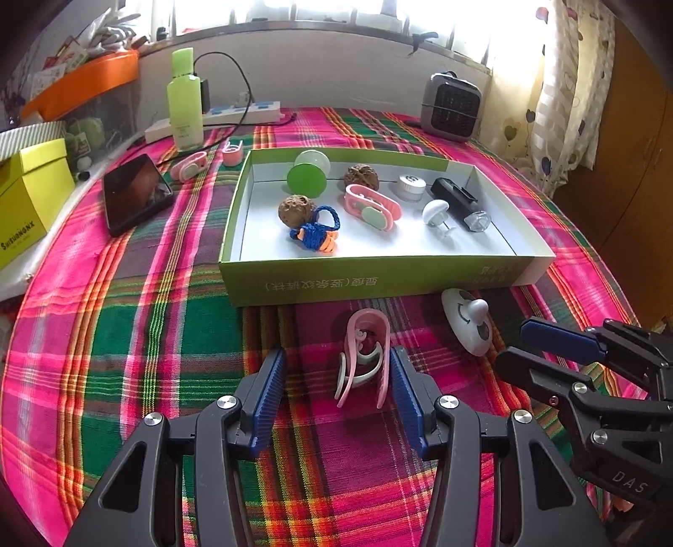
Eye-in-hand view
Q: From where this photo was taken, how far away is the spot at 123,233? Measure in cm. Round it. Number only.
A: 17
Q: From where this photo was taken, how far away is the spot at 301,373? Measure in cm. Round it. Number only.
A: 12
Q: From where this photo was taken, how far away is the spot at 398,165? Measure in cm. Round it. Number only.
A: 23
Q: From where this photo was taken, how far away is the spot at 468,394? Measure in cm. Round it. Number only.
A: 12
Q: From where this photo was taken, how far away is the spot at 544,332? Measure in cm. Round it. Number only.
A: 11
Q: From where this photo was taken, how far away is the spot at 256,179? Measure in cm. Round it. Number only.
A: 22
